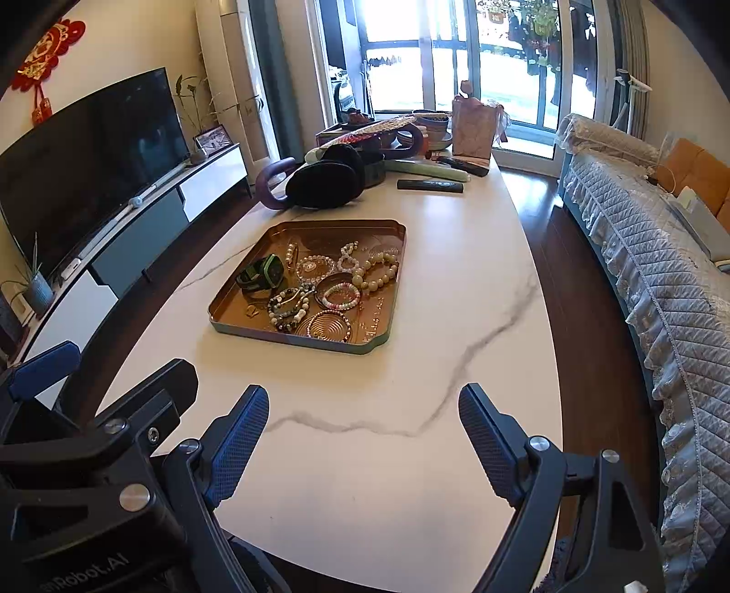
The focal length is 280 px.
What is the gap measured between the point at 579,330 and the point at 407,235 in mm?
738

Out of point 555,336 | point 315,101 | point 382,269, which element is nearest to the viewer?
point 382,269

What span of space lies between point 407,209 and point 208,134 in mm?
1499

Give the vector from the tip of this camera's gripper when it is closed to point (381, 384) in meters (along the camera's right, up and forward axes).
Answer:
(0.017, -0.037, 0.145)

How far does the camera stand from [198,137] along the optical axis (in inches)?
46.50

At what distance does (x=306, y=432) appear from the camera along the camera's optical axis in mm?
246

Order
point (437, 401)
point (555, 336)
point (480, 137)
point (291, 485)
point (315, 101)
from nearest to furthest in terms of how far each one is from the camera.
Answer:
1. point (291, 485)
2. point (437, 401)
3. point (480, 137)
4. point (555, 336)
5. point (315, 101)

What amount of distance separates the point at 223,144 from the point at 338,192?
4.598 feet

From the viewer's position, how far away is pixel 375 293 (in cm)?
36.2

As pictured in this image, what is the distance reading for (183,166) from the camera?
1.153 metres

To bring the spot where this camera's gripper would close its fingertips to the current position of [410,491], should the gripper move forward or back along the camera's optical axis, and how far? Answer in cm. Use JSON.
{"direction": "forward", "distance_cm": 7.0}

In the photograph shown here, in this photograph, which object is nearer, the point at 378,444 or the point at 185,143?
the point at 378,444

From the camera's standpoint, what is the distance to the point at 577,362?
664 millimetres

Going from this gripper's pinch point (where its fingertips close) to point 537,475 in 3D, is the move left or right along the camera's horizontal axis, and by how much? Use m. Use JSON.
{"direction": "right", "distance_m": 0.046}

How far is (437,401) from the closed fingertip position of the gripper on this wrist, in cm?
15.2

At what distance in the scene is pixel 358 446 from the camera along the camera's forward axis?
23.3 centimetres

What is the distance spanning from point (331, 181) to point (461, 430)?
0.444 m

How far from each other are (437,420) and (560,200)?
182.3 centimetres

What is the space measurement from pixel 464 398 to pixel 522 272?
337 mm

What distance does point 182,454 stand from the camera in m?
0.063

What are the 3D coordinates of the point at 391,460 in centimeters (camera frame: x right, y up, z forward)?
(2.5, -13.2, 22.1)

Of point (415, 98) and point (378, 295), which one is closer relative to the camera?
point (378, 295)

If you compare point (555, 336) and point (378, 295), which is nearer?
point (378, 295)

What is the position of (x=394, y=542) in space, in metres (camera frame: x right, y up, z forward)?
(0.025, -0.188, 0.170)

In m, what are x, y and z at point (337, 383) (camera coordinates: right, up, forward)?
(-0.026, -0.074, 0.280)

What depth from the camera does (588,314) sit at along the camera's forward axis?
773 mm

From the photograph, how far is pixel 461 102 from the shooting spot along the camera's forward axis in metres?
0.608
